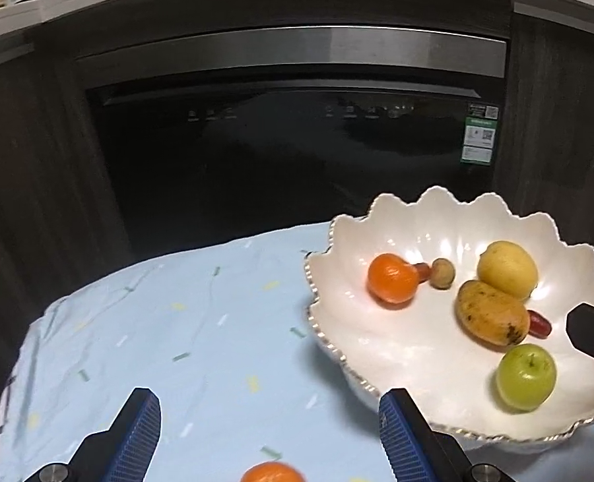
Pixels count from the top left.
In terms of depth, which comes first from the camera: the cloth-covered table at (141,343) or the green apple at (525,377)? green apple
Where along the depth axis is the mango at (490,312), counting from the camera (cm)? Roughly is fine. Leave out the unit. 30
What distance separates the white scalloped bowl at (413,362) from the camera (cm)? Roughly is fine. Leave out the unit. 30
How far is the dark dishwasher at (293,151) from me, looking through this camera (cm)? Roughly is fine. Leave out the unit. 55
